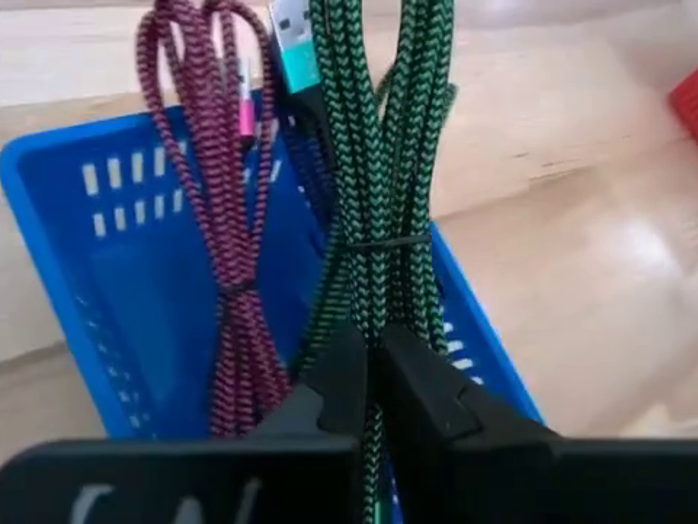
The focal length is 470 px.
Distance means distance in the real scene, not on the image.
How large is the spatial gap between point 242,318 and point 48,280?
4.6cm

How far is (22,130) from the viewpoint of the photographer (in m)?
0.170

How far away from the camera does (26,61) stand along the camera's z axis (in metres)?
0.178

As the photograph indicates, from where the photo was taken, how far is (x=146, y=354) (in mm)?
166

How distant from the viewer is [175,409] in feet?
0.541

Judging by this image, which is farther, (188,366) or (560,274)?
(560,274)

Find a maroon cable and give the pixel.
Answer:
(211, 175)

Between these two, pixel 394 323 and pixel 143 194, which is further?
pixel 143 194

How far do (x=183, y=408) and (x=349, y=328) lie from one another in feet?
0.316

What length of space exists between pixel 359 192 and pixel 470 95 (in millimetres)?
222

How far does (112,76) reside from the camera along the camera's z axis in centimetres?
19.2

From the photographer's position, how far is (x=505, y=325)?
0.815 ft

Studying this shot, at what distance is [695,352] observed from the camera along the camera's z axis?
317 mm

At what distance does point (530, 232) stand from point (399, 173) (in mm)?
202

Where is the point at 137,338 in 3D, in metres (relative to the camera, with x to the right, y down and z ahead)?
(-0.076, 0.028, 0.166)

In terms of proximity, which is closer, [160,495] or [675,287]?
[160,495]

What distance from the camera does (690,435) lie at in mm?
289

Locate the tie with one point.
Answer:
(371, 240)

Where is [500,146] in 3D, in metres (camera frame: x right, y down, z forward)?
(0.091, -0.070, 0.288)
